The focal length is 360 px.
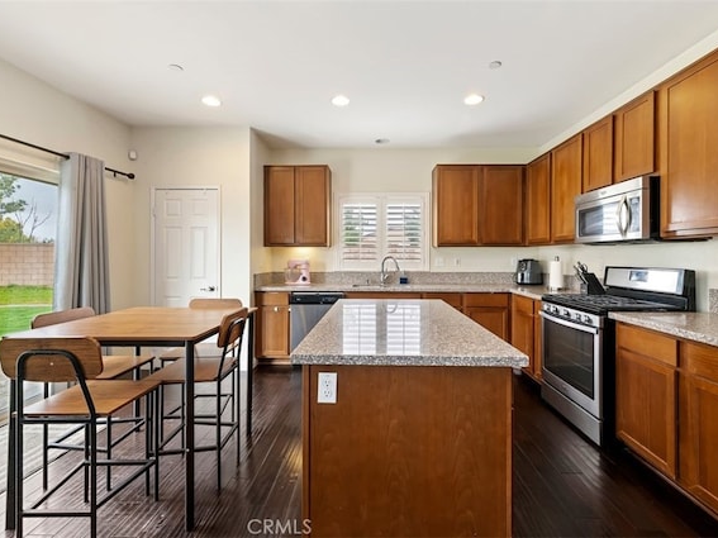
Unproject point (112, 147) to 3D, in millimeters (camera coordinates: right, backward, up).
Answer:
(-2551, -3800, 1259)

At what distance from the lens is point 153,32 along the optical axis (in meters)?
2.32

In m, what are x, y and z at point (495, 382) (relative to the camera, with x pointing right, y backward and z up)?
(0.49, -1.26, -0.41)

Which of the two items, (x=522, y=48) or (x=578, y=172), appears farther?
(x=578, y=172)

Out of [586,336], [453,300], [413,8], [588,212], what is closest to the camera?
[413,8]

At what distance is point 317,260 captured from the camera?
15.6 ft

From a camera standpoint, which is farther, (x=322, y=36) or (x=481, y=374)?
(x=322, y=36)

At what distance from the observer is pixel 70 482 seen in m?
2.06

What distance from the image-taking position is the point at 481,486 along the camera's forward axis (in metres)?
1.26

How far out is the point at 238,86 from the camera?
304 centimetres

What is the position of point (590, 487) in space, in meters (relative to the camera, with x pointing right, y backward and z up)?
(1.28, -1.95, -1.21)

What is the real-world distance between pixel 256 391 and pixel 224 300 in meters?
1.08

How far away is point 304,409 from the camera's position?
1.29m

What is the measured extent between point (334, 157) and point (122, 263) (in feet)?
9.02

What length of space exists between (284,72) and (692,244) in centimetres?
319

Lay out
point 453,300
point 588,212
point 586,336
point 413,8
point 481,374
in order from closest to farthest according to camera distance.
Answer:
point 481,374 → point 413,8 → point 586,336 → point 588,212 → point 453,300

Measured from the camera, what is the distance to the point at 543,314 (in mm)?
3061

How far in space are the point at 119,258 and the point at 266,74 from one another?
8.37 ft

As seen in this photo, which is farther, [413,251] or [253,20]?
[413,251]

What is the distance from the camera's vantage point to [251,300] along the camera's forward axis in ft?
13.3

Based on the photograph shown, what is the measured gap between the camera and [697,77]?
2004 millimetres

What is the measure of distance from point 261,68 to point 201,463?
9.07ft

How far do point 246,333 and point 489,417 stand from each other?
3236mm
